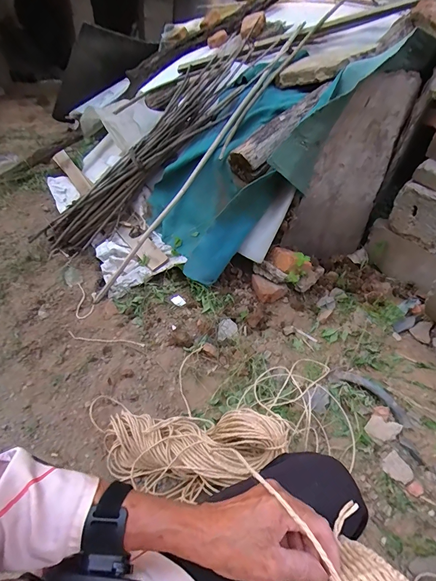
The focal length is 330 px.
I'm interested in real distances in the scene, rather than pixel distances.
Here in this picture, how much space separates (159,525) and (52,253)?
1399 millimetres

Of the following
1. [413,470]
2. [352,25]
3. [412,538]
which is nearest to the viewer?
[412,538]

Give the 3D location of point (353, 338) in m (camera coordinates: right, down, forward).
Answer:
(0.465, 0.166, 1.124)

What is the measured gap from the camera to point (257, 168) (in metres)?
1.156

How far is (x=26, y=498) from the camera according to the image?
0.926ft

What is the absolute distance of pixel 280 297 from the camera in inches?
50.71

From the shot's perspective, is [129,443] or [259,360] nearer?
[129,443]

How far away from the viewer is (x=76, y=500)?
291 mm

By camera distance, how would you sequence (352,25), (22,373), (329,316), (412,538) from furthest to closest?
(352,25), (329,316), (22,373), (412,538)

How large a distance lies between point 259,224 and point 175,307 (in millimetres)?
440

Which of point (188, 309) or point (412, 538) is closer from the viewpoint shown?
point (412, 538)

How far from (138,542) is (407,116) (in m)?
1.412

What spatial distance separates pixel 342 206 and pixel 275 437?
38.77 inches

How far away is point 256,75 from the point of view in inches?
54.08

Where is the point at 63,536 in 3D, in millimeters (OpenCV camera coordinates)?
(-131, 209, 278)

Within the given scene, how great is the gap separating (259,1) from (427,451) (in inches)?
92.57

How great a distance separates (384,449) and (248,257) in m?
0.742

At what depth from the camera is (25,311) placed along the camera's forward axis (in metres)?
1.227

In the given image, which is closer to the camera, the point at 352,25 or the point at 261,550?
the point at 261,550

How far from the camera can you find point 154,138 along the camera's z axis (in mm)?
1386

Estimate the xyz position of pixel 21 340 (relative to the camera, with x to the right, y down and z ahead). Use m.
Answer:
(-0.680, 0.172, 1.133)

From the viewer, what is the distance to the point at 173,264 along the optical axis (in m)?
1.279

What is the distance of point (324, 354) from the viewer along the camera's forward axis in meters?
1.102
